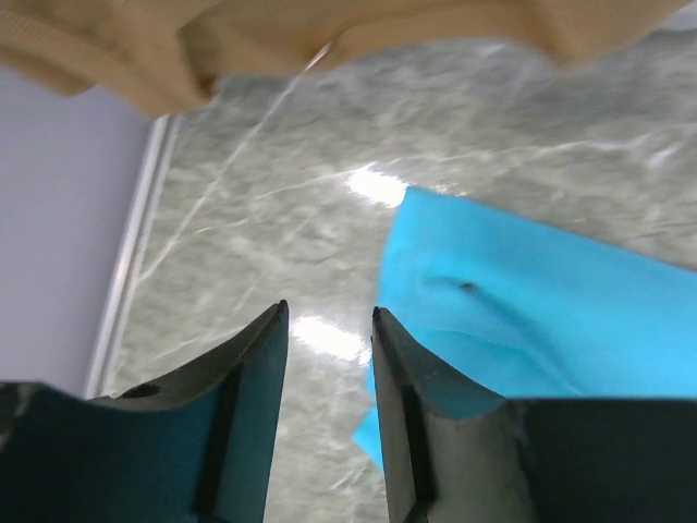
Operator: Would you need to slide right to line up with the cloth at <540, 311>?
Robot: yes
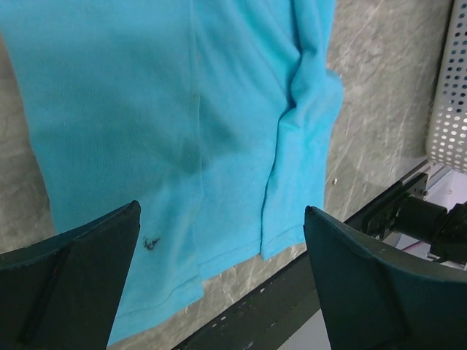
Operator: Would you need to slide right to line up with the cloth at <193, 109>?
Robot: no
